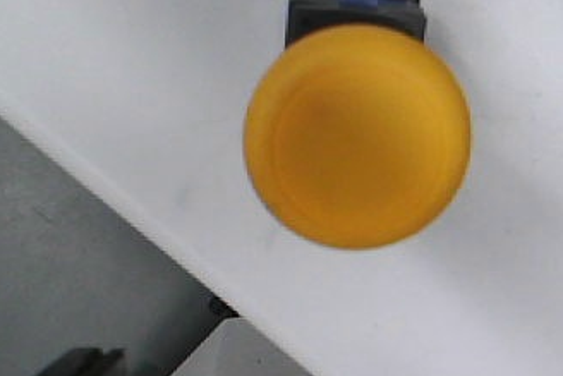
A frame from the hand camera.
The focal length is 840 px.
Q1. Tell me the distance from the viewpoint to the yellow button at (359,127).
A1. The yellow button at (359,127) appears at a camera distance of 13.7 centimeters.

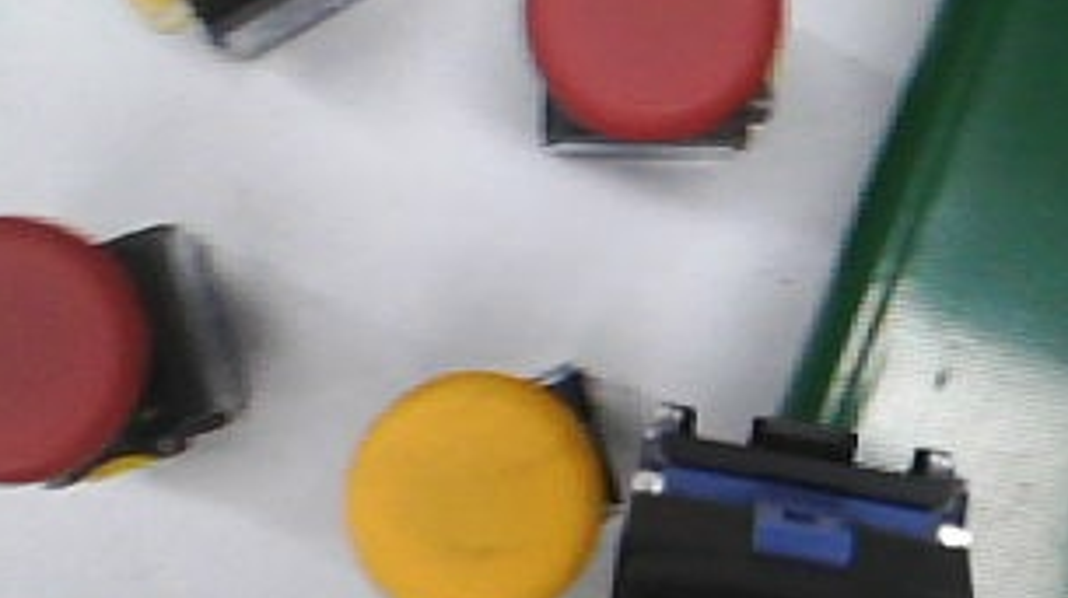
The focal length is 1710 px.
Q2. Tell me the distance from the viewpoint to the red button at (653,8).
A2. The red button at (653,8) appears at a camera distance of 24.7 centimeters.

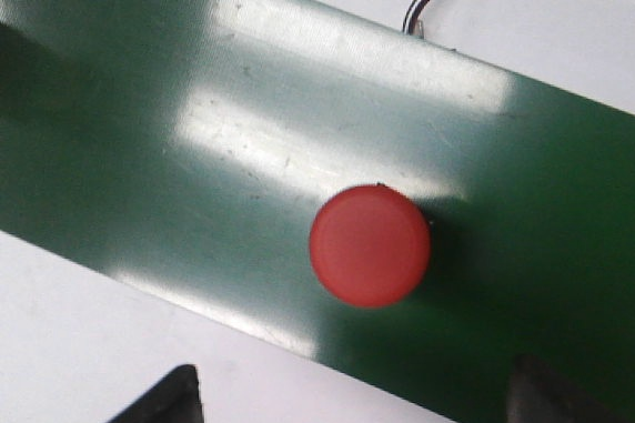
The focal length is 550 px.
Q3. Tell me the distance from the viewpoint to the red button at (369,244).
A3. The red button at (369,244) appears at a camera distance of 16.4 centimeters.

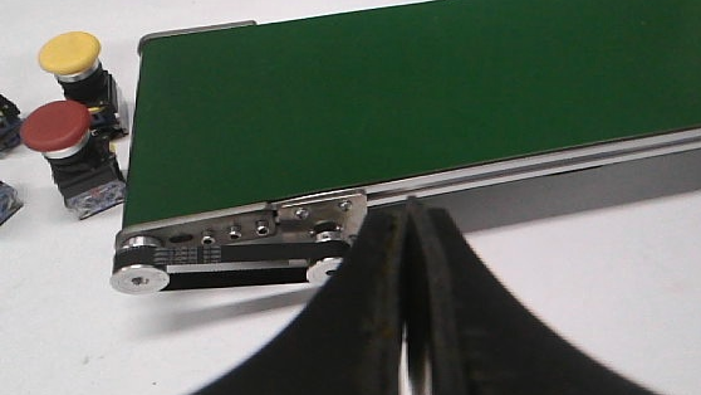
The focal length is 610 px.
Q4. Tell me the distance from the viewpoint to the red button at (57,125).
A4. The red button at (57,125) appears at a camera distance of 36.3 centimeters.

